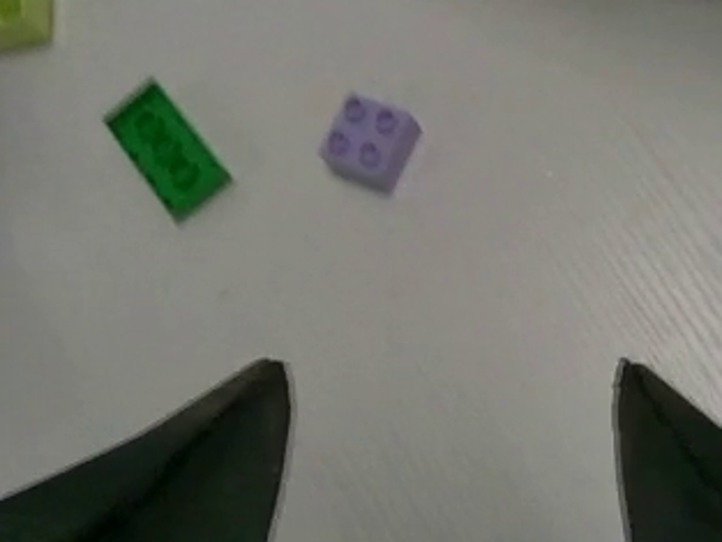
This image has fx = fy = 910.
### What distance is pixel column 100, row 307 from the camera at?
Pixel column 100, row 307 sits about 430 millimetres away.

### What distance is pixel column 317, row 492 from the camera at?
Pixel column 317, row 492 sits about 373 millimetres away.

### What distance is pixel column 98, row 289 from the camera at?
Pixel column 98, row 289 sits about 433 millimetres away.

